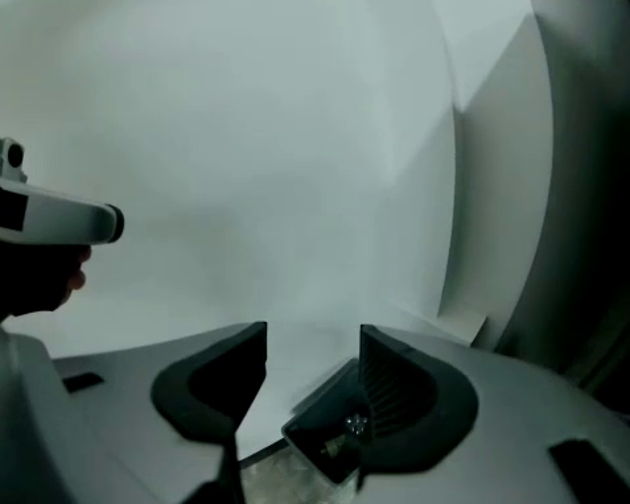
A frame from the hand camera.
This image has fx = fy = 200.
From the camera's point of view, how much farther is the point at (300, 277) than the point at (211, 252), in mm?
100 millimeters
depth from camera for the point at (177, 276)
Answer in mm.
247 millimeters
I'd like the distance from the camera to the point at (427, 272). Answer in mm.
430 millimeters
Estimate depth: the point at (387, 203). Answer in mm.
445 millimeters
